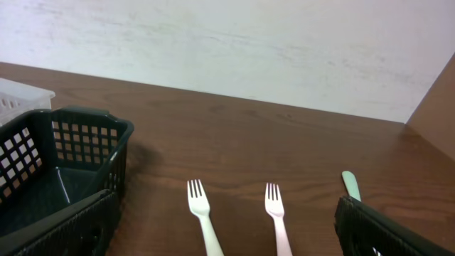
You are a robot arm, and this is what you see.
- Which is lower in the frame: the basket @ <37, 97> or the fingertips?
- The fingertips
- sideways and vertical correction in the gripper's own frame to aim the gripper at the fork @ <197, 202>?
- Left by 3.7 cm / down by 14.7 cm
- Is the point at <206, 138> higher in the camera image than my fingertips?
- Yes
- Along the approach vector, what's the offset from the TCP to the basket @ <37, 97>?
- About 22.2 cm
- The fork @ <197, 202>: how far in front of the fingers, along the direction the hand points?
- About 16.5 cm
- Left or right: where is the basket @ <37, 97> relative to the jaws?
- Left
